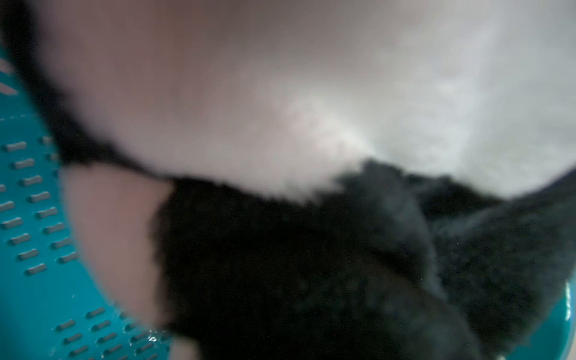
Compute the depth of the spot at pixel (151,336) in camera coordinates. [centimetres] About 13.8 centimetres
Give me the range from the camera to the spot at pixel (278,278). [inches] About 2.2 inches
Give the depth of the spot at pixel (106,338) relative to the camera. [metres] About 0.130 metres
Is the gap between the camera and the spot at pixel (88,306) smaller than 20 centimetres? Yes
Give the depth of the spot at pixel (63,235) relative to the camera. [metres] About 0.118 metres
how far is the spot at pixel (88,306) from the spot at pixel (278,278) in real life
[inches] About 5.8 inches
